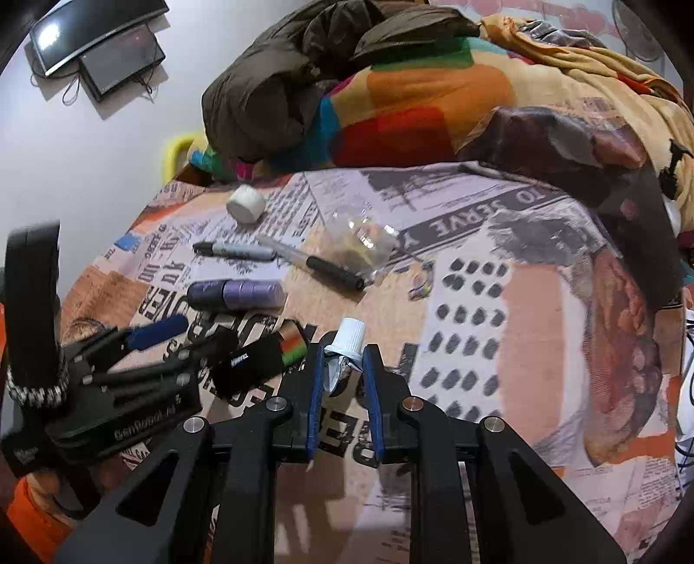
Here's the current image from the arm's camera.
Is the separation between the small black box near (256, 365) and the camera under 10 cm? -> No
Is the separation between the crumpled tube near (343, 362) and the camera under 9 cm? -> No
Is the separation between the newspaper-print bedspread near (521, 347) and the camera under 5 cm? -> No
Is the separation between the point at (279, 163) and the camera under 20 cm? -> No
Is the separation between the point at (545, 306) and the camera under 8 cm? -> No
